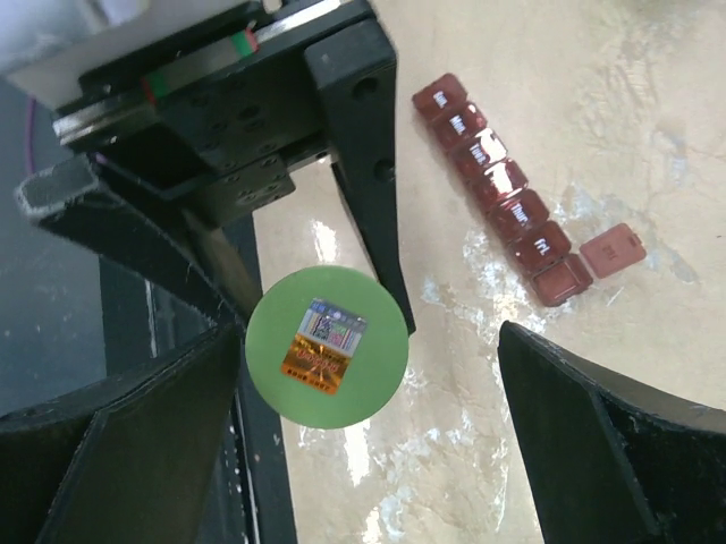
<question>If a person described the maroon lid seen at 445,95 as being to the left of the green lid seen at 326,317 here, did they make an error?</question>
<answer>yes</answer>
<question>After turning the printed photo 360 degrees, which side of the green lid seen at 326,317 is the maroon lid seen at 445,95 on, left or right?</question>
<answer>right</answer>
